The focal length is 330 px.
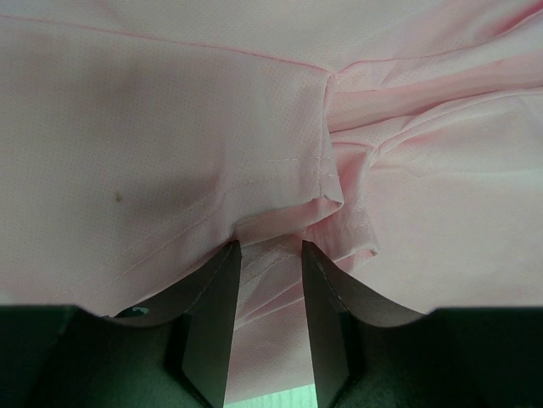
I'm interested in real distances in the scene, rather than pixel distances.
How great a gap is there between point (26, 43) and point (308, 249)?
5.31 inches

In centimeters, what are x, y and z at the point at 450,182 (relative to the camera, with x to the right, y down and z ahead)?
(9.0, -1.4, 16.7)

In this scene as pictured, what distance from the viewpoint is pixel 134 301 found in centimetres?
15.2

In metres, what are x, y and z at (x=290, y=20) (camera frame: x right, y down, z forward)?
(0.007, -0.079, 0.139)

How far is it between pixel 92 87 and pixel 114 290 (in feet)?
0.29

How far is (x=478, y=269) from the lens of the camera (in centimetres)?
17.9

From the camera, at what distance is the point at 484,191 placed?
171 millimetres

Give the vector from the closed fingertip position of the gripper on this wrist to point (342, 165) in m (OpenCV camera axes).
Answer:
(0.033, -0.037, 0.002)

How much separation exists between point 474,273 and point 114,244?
7.24 inches

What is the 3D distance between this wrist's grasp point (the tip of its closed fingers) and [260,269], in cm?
1.4

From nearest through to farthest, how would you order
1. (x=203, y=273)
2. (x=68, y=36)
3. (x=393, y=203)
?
(x=203, y=273) → (x=68, y=36) → (x=393, y=203)

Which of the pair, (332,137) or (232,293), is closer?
(232,293)

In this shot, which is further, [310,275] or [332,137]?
[332,137]

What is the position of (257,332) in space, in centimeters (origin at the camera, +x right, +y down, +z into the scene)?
(-0.8, 6.1, 16.6)

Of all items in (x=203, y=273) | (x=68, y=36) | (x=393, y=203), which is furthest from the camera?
(x=393, y=203)

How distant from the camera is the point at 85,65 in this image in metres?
0.13

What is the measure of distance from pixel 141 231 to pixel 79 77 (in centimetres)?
6.7

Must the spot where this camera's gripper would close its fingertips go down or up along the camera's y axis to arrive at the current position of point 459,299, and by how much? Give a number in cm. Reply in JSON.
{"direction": "down", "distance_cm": 3.2}

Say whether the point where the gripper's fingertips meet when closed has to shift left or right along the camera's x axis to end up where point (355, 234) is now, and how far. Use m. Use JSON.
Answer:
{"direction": "right", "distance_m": 0.036}

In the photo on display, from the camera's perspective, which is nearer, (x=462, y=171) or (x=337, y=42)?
(x=337, y=42)

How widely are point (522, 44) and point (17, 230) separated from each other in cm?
24.6

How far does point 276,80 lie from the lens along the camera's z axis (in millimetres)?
140

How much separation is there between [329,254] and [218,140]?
0.07 metres

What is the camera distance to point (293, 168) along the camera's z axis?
5.59 inches

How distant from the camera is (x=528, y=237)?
180 millimetres

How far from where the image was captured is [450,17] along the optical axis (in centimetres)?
15.1

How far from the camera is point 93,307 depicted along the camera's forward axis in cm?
15.0
